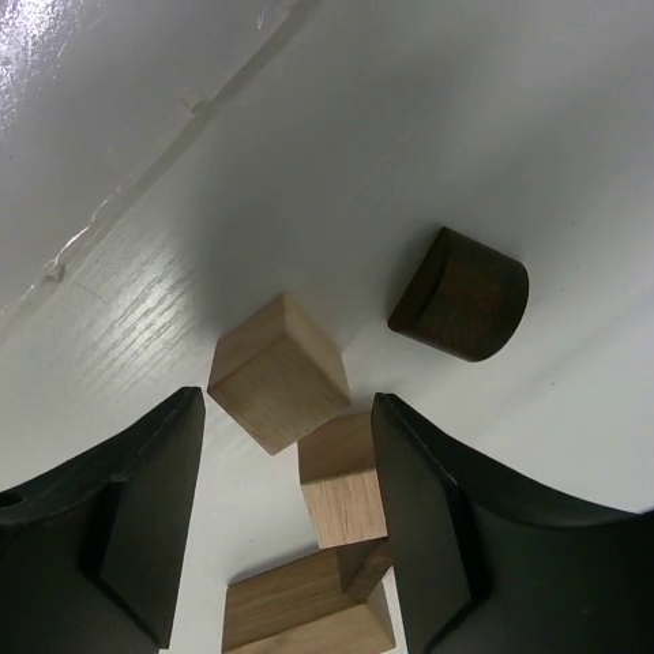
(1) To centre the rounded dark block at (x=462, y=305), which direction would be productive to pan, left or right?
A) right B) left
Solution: A
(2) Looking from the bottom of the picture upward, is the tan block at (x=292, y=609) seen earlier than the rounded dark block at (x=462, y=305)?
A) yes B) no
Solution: A
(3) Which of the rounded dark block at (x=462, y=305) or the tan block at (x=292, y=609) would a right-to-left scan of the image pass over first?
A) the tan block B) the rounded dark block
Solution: B
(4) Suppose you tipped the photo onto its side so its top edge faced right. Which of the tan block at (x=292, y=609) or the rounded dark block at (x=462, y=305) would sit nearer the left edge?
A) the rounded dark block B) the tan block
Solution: B
